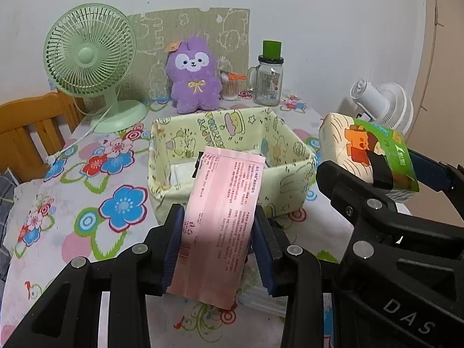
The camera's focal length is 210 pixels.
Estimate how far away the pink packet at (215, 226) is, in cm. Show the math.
True size ~ 3.6 cm
Endpoints: (184, 219), (250, 234)
Apparent size = sqrt((250 - 184)**2 + (234 - 219)**2) = 68 px
Distance = focal length * true size / apparent size = 210 * 3.6 / 68 = 11.1 cm
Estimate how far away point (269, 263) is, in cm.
7.0
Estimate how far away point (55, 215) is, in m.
0.272
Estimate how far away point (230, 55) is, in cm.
60.3
